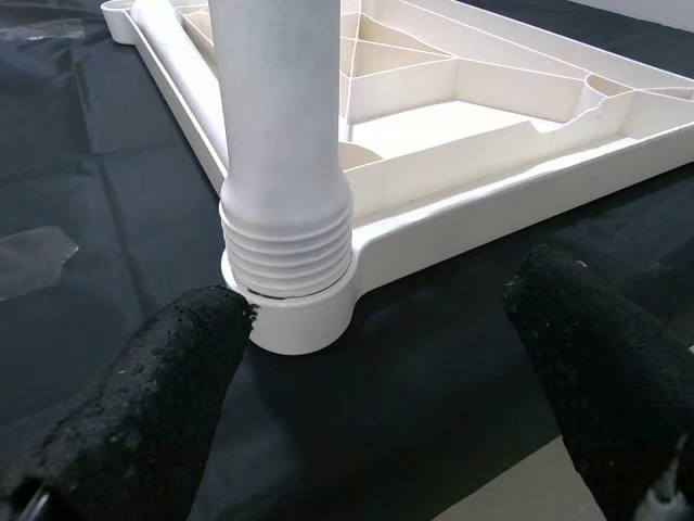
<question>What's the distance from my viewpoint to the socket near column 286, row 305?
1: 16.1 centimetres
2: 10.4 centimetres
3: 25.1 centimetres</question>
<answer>1: 16.1 centimetres</answer>
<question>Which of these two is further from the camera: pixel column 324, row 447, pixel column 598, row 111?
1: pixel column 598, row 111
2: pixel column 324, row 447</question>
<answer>1: pixel column 598, row 111</answer>
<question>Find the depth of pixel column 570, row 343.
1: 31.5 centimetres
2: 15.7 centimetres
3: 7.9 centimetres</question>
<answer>3: 7.9 centimetres</answer>
